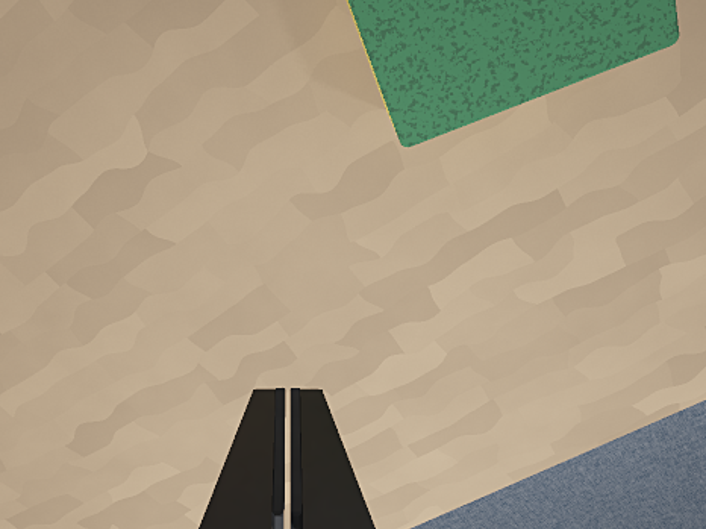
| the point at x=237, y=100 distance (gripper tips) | 0.16 m |
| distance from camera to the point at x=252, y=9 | 0.24 m |
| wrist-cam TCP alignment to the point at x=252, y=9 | 0.01 m left; 0.04 m up |
